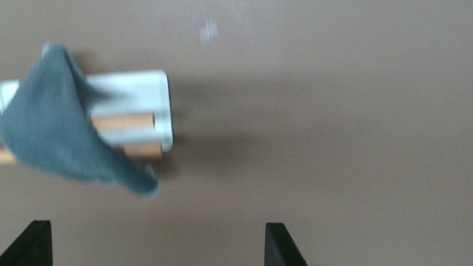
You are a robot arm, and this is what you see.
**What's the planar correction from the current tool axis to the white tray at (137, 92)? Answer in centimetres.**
Left 5.2 centimetres; up 3.2 centimetres

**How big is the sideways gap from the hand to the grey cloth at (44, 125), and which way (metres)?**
Left 0.131 metres

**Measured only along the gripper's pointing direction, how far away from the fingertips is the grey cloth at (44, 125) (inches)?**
Around 8.1 inches

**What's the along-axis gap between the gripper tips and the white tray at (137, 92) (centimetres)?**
Around 33.3 centimetres

